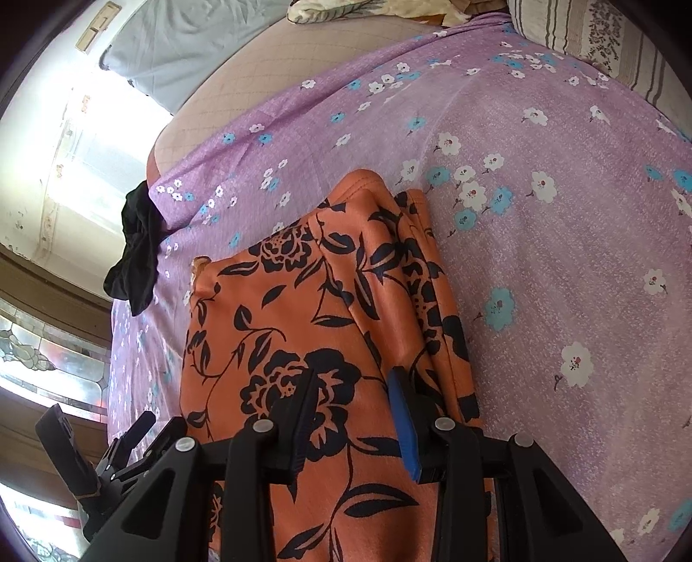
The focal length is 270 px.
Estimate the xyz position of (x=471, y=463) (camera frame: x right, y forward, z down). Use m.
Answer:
(0.033, 0.057, 0.043)

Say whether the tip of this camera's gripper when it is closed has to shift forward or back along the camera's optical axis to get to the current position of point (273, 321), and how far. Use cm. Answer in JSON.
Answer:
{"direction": "forward", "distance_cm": 4.0}

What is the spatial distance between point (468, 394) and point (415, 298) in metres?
0.05

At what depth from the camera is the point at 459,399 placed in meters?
0.10

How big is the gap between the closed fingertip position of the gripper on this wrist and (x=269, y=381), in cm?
5.4

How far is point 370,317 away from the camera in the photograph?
135 millimetres

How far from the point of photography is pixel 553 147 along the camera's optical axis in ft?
0.43

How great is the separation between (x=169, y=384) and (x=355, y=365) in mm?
318

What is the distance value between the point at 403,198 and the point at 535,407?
15.9cm

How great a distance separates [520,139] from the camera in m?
0.15

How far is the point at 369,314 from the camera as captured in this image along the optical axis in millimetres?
136

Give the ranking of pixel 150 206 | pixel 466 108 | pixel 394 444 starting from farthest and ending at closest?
pixel 150 206 > pixel 466 108 > pixel 394 444

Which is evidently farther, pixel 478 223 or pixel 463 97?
pixel 463 97

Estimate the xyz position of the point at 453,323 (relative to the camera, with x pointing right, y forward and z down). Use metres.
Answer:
(0.048, 0.118, 0.008)

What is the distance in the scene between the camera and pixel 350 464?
3.91 inches

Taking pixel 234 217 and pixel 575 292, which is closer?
pixel 575 292

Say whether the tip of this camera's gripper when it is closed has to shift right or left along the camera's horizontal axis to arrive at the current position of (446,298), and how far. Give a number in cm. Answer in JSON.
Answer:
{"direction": "right", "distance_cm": 4.6}

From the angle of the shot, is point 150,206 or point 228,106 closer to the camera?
point 228,106

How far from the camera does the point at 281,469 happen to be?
0.07 m

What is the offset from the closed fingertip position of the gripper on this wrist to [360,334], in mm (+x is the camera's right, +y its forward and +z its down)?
(4, 4, -22)

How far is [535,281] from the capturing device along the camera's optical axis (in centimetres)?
12.4

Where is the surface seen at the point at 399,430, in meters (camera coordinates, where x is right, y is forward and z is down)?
(0.017, 0.086, 0.044)

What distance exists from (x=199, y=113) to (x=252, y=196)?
10.22 inches

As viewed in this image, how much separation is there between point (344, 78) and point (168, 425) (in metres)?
0.49

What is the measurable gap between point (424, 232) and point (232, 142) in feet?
1.35

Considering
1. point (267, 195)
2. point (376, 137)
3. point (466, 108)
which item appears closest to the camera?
point (466, 108)

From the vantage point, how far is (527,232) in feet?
0.44
